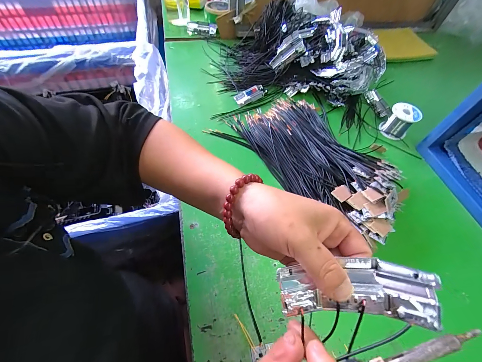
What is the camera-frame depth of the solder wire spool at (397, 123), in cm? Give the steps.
Edge pixels: (384, 136), (415, 106)
True size parallel to the image plane ≈ 10.2 cm
Apparent size = √((415 − 384)² + (136 − 106)²) = 43 px
Focal length ≈ 230 px
Depth = focal length × true size ÷ apparent size = 230 × 10.2 ÷ 43 = 54.6 cm
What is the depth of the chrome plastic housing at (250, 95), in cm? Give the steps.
Edge pixels: (236, 102), (265, 89)
True size parallel to the image plane ≈ 8.3 cm
Apparent size = √((265 − 236)² + (102 − 89)²) = 32 px
Depth = focal length × true size ÷ apparent size = 230 × 8.3 ÷ 32 = 59.7 cm
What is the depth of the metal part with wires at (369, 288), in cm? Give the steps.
Edge pixels: (278, 282), (438, 297)
True size parallel to the image plane ≈ 11.3 cm
Apparent size = √((438 − 278)² + (297 − 282)²) = 161 px
Depth = focal length × true size ÷ apparent size = 230 × 11.3 ÷ 161 = 16.1 cm
